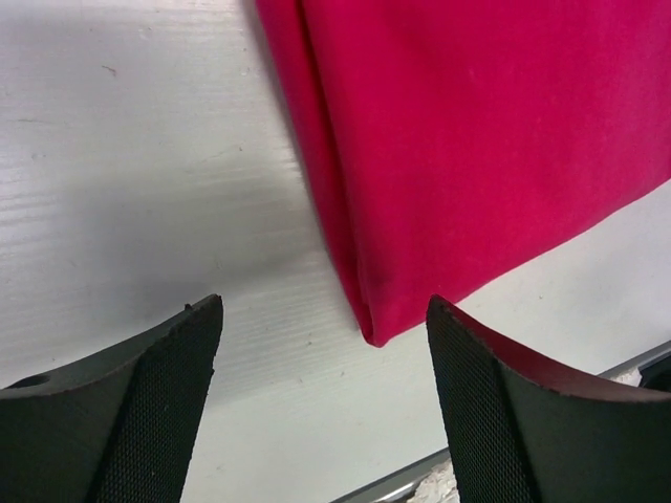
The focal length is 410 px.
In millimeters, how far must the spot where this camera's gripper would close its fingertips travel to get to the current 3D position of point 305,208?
45

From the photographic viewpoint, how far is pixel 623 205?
22.4cm

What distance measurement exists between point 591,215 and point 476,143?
0.093 m

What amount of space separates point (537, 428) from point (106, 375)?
7.8 cm

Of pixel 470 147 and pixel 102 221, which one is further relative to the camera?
pixel 470 147

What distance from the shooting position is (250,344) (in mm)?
176

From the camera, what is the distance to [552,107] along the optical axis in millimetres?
166

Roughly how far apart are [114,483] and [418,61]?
0.140 metres

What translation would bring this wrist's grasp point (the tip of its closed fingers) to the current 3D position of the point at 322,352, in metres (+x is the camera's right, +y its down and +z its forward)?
(-0.001, 0.023, 0.049)

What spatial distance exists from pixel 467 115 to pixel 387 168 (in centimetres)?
3.7

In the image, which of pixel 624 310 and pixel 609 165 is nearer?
pixel 609 165

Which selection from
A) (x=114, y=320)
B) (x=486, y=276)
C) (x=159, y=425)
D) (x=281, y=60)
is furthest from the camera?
(x=486, y=276)

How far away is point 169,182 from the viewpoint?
13.4 centimetres

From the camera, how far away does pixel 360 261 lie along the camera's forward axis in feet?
0.541

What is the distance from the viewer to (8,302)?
5.02 inches

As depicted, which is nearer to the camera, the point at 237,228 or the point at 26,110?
the point at 26,110

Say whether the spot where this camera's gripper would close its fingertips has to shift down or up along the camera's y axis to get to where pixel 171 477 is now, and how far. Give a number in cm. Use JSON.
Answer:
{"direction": "down", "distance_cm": 3.3}

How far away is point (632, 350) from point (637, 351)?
1.4 centimetres

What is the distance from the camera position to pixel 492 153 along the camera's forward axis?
0.163 m

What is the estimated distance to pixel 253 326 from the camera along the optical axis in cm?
17.3

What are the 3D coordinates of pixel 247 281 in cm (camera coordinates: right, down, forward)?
(-3.8, 1.1, 16.3)

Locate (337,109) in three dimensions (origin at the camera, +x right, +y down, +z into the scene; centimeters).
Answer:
(-0.2, -4.6, 13.0)

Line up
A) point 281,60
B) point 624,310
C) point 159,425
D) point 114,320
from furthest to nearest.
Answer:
point 624,310 → point 114,320 → point 281,60 → point 159,425

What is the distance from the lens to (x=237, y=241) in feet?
0.505

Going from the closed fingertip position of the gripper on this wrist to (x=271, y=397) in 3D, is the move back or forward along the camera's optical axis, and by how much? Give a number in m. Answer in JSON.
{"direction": "forward", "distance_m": 0.046}

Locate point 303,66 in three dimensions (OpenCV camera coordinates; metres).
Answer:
(-0.012, -0.058, 0.125)

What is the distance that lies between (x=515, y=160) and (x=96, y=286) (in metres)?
0.167
